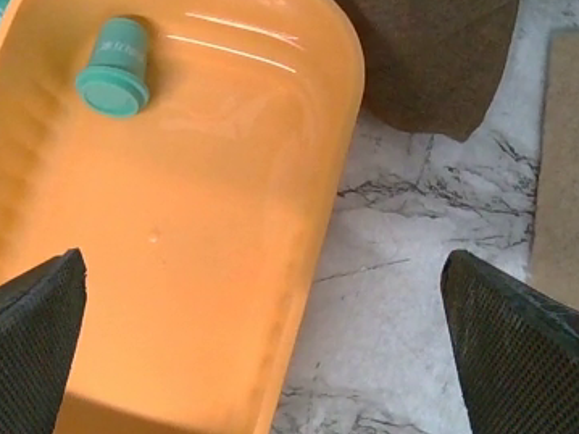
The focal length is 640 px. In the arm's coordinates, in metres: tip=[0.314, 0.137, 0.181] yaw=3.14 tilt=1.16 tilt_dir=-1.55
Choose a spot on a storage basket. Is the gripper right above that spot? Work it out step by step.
Storage basket: at (349, 65)
Spot straight below the gripper: (281, 326)
Error right in the image ≈ 0.033 m
Error up in the image ≈ 0.104 m
Image right, in the arm's axes = (cos(yaw), sin(yaw)) = (cos(3.14), sin(3.14)) = (-1.000, 0.002)
Image up, in the arm's axes = (-sin(yaw), cos(yaw)) = (-0.002, -1.000)
Move = error right × image right + error up × image up = 0.033 × (-1.000, 0.002) + 0.104 × (-0.002, -1.000) = (-0.033, -0.104) m
Target = tip + move = (0.314, 0.137) + (-0.033, -0.104) = (0.281, 0.033) m
Length of the move = √((-0.033)² + (-0.104)²) = 0.109 m
Lined up (within 0.02 m)? 0.109 ≥ 0.02, so no
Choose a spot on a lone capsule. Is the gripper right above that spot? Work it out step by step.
Lone capsule: at (112, 68)
Spot straight below the gripper: (281, 326)
Error right in the image ≈ -0.078 m
Error up in the image ≈ 0.120 m
Image right, in the arm's axes = (cos(yaw), sin(yaw)) = (cos(3.14), sin(3.14)) = (-1.000, 0.002)
Image up, in the arm's axes = (-sin(yaw), cos(yaw)) = (-0.002, -1.000)
Move = error right × image right + error up × image up = -0.078 × (-1.000, 0.002) + 0.120 × (-0.002, -1.000) = (0.078, -0.120) m
Target = tip + move = (0.314, 0.137) + (0.078, -0.120) = (0.392, 0.017) m
Length of the move = √(0.078² + (-0.120)²) = 0.143 m
Lined up (within 0.02 m)? 0.143 ≥ 0.02, so no
